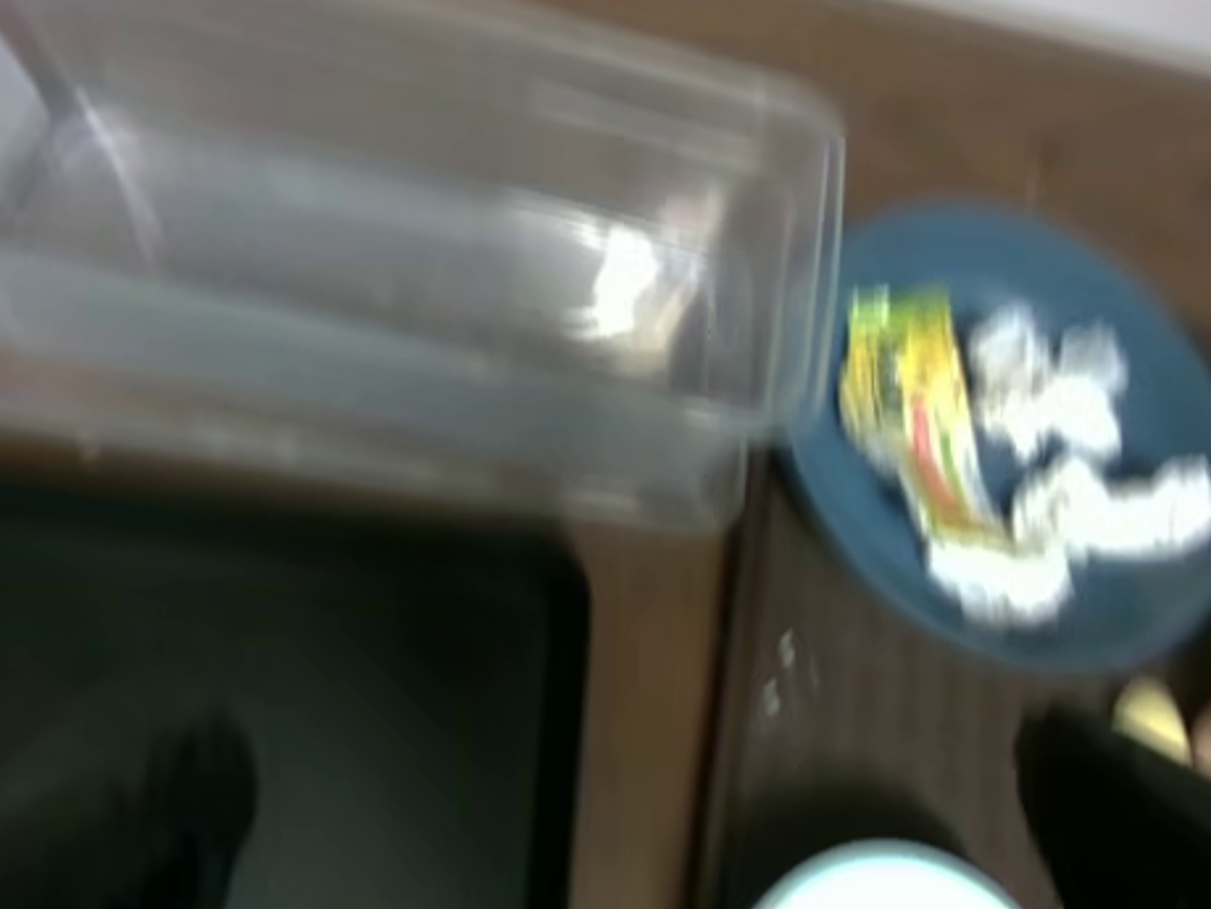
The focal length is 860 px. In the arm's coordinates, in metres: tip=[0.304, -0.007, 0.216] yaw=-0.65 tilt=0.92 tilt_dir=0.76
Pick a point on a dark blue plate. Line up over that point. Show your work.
Dark blue plate: at (983, 254)
Spot straight below the gripper: (490, 819)
Error right in the picture ≈ 0.201 m
Error up in the picture ≈ 0.240 m
Picture right, in the arm's axes = (cos(yaw), sin(yaw)) = (cos(-0.65), sin(-0.65)) = (0.796, -0.605)
Picture up, in the arm's axes = (-sin(yaw), cos(yaw)) = (0.605, 0.796)
Move = error right × picture right + error up × picture up = 0.201 × (0.796, -0.605) + 0.240 × (0.605, 0.796) = (0.305, 0.069) m
Target = tip + move = (0.304, -0.007) + (0.305, 0.069) = (0.609, 0.062) m
Length of the move = √(0.305² + 0.069²) = 0.313 m
Lined up before moving (within 0.02 m)? 0.313 ≥ 0.02, so no
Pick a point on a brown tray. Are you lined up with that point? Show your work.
Brown tray: at (867, 715)
Spot straight below the gripper: (490, 819)
Error right in the picture ≈ 0.142 m
Error up in the picture ≈ 0.040 m
Picture right, in the arm's axes = (cos(yaw), sin(yaw)) = (cos(-0.65), sin(-0.65)) = (0.796, -0.605)
Picture up, in the arm's axes = (-sin(yaw), cos(yaw)) = (0.605, 0.796)
Move = error right × picture right + error up × picture up = 0.142 × (0.796, -0.605) + 0.040 × (0.605, 0.796) = (0.137, -0.054) m
Target = tip + move = (0.304, -0.007) + (0.137, -0.054) = (0.441, -0.061) m
Length of the move = √(0.137² + (-0.054)²) = 0.147 m
Lined up (within 0.02 m)? 0.147 ≥ 0.02, so no
